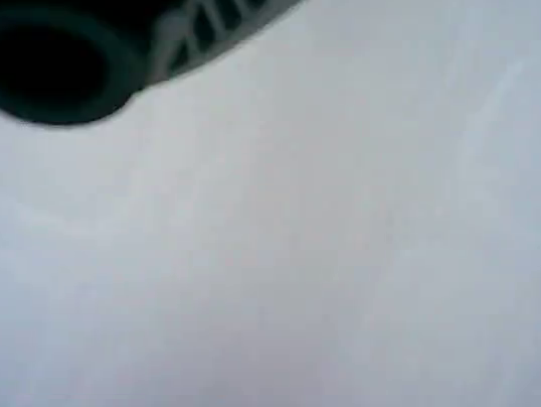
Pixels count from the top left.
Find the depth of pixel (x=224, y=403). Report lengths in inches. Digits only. 11.2
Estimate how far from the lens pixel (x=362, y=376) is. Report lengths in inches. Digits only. 11.4
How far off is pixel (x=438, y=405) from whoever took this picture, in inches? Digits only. 11.3
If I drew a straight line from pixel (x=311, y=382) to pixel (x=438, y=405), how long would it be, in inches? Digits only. 3.3
